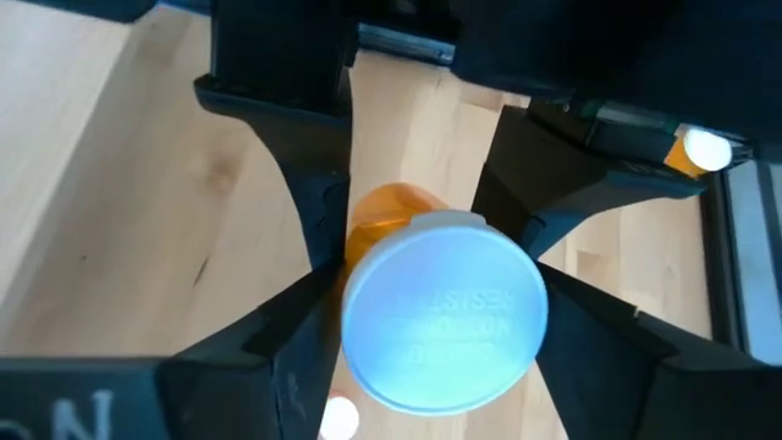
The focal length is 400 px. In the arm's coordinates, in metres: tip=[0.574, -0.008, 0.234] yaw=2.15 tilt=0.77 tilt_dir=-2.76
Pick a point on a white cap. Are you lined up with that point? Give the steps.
White cap: pixel (446, 300)
Where the gripper would land if lowered vertically: (427, 284)
Gap right in the image ≈ -0.002 m
Gap up in the image ≈ -0.008 m
Image right, in the arm's axes = (cos(yaw), sin(yaw)) = (cos(2.15), sin(2.15)) = (-0.547, 0.837)
Image up, in the arm's axes = (-sin(yaw), cos(yaw)) = (-0.837, -0.547)
Move = gap right * image right + gap up * image up = -0.002 * (-0.547, 0.837) + (-0.008) * (-0.837, -0.547) = (0.008, 0.003) m
New position = tip + move = (0.574, -0.008) + (0.008, 0.003) = (0.582, -0.005) m
Length of the move = sqrt(0.008^2 + 0.003^2) = 0.009 m
Lined up (within 0.02 m)? 0.009 < 0.02, so yes
